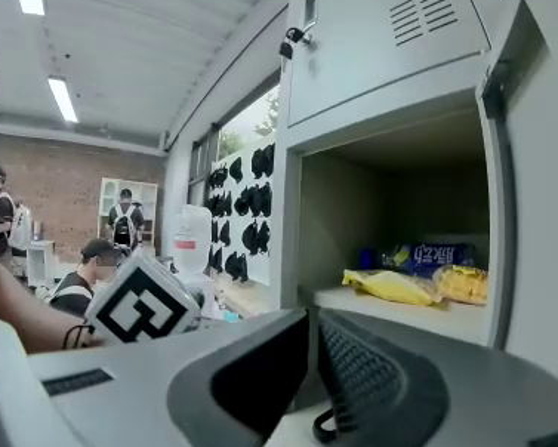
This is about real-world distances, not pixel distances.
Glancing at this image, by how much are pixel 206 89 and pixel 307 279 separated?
104.28 inches

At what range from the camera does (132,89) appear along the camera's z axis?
250.0cm

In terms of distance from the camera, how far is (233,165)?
2.377 meters

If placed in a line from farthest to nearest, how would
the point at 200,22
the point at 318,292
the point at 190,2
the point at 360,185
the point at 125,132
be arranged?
the point at 125,132 → the point at 200,22 → the point at 190,2 → the point at 360,185 → the point at 318,292

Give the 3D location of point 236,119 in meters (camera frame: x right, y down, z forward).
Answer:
(-0.546, -1.246, 2.531)

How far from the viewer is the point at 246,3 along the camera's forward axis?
1280 millimetres

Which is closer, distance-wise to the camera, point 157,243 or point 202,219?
point 202,219

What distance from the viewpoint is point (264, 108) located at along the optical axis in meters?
1.970

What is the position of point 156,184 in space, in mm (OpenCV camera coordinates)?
(-2459, -726, 4219)

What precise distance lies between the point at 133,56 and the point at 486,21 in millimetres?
2986

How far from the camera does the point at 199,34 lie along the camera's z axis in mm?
1629

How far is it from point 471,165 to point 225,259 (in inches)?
93.54

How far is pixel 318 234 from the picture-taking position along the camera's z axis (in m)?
0.373

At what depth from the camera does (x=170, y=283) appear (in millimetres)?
165

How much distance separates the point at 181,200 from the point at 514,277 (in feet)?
13.941

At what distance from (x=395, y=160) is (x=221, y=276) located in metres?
2.509

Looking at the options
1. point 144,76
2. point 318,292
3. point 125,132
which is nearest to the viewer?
point 318,292

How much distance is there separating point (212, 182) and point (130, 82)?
5.664 feet

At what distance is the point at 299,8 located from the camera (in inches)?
11.67

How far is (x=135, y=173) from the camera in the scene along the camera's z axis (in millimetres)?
3975

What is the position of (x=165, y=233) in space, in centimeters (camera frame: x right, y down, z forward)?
(-220.0, 21.6, 420.3)

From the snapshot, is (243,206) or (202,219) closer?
(202,219)
